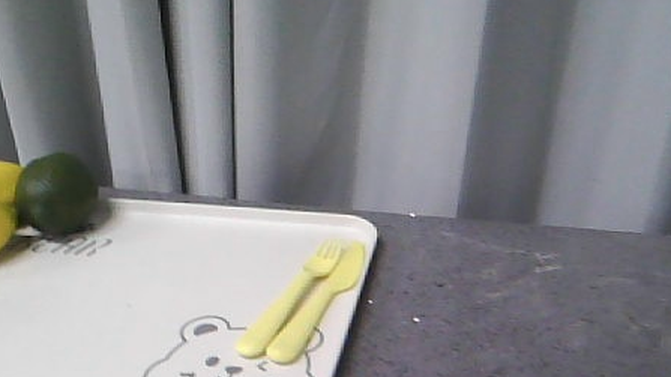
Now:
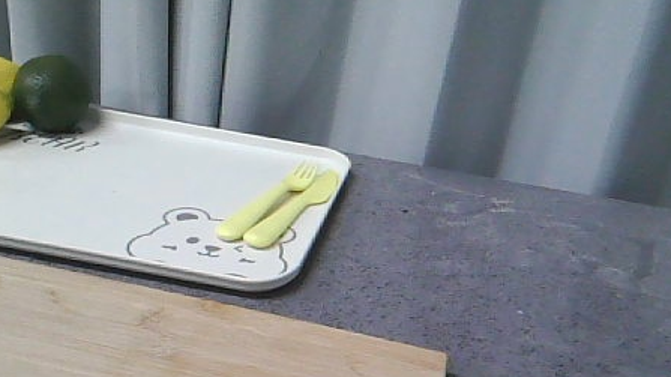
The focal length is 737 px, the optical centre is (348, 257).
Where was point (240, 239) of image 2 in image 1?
[263, 354]
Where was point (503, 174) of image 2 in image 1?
[544, 217]
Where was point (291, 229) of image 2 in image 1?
[318, 330]
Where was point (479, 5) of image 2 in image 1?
[498, 43]
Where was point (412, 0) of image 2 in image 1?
[424, 46]
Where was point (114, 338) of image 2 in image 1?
out of view
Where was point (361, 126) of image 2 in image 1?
[384, 179]
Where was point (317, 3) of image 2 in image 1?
[323, 58]
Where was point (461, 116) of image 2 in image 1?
[491, 159]
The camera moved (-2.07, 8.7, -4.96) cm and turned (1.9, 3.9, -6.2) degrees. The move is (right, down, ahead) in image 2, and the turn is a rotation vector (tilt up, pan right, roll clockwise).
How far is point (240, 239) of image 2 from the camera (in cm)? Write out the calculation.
Same point in image 1: (263, 354)
Lens distortion: small
Corrected for the turn = (263, 354) rotated by (-1.9, -3.9, 6.2) degrees = (200, 367)
Disparity in y = 367 - 239 = 128 px
Pixels from centre = 367 - 257 = 110 px
Depth = (focal length × move down - pixels from centre × move ahead) / disparity = (737 × 8.7 - 110 × (-4.96)) / 128 = (6411.9 - (-545.6)) / 128 = 6957.5 / 128 = 54.4 cm
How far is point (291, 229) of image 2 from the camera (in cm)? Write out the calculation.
Same point in image 1: (318, 330)
Lens distortion: small
Corrected for the turn = (318, 330) rotated by (-1.9, -3.9, 6.2) degrees = (258, 349)
Disparity in y = 349 - 229 = 120 px
Pixels from centre = 349 - 257 = 92 px
Depth = (focal length × move down - pixels from centre × move ahead) / disparity = (737 × 8.7 - 92 × (-4.96)) / 120 = (6411.9 - (-456.32)) / 120 = 6868.22 / 120 = 57.2 cm
